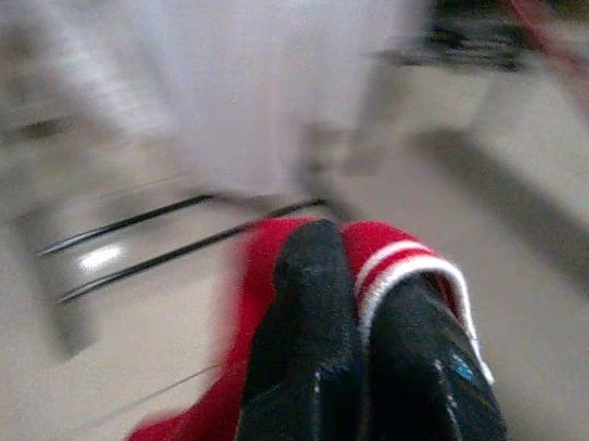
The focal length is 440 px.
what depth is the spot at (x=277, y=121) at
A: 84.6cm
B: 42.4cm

A

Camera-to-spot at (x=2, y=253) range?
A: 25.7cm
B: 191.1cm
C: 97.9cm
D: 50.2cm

C

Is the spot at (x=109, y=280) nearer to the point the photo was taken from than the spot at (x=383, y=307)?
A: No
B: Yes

A

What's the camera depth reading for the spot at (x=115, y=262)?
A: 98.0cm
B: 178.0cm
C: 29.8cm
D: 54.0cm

A

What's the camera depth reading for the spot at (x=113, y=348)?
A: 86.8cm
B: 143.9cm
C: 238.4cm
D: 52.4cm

A

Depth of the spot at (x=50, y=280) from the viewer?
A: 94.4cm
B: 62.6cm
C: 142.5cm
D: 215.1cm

A

